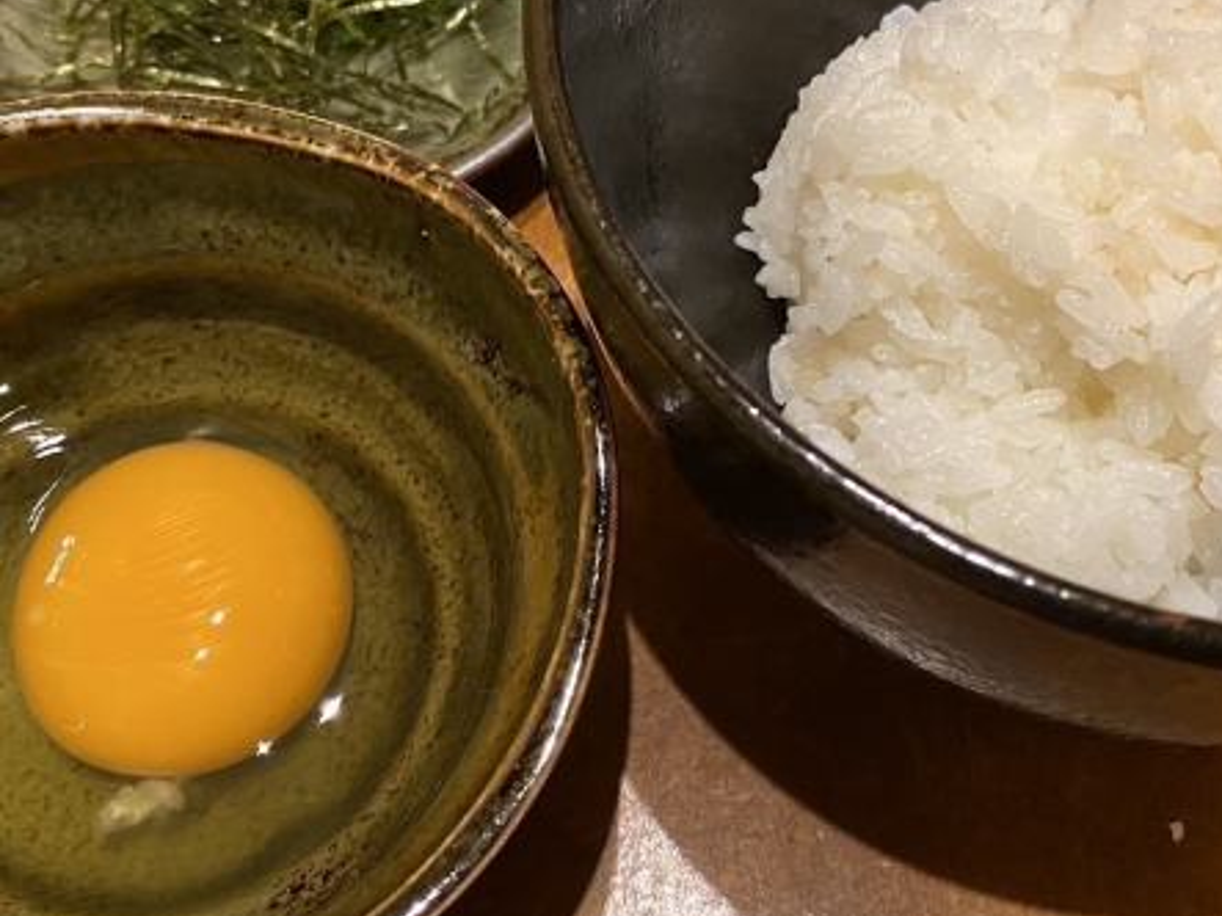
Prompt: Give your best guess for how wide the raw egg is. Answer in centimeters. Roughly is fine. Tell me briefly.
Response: To fit around the raw egg, the fingers should spread 4 cm.

